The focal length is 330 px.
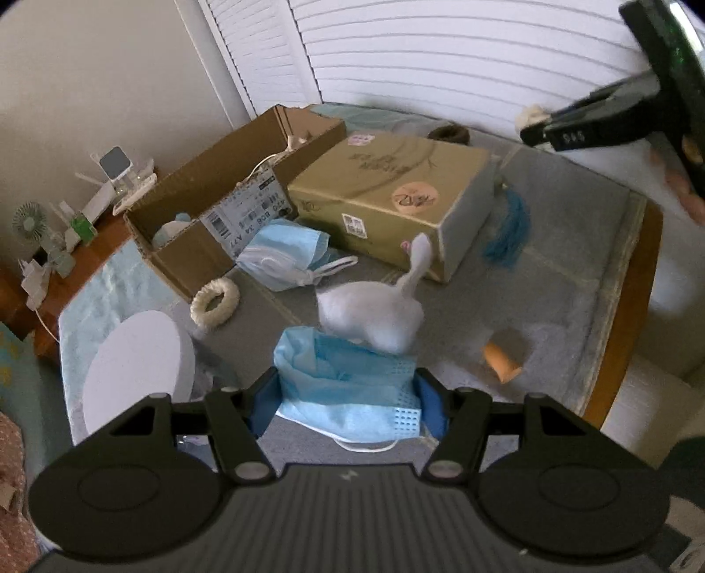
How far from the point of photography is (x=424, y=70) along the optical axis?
0.346 m

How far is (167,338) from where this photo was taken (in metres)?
0.171

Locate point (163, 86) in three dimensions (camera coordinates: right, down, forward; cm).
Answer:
(-53.8, -60.7, 69.6)

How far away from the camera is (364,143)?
25.7 cm

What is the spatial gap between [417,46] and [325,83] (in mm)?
233

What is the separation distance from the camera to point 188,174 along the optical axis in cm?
33.5

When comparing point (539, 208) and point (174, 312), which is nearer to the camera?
point (539, 208)

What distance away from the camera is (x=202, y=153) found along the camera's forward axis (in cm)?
33.4

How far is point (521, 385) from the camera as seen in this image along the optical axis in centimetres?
17.0

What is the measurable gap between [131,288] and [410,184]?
335mm

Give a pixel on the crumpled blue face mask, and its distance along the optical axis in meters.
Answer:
(348, 392), 0.126 meters

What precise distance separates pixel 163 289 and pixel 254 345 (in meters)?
0.153

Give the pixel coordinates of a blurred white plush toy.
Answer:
(369, 309)

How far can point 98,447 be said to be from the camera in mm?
53

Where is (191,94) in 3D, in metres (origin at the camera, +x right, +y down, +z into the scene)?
(-0.472, -0.604, 0.769)

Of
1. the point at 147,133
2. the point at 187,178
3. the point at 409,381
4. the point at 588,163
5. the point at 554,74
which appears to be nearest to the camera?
the point at 409,381

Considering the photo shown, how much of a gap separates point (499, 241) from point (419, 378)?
0.157 meters

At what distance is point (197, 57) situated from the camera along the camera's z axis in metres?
0.708

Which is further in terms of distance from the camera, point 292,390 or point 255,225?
point 255,225
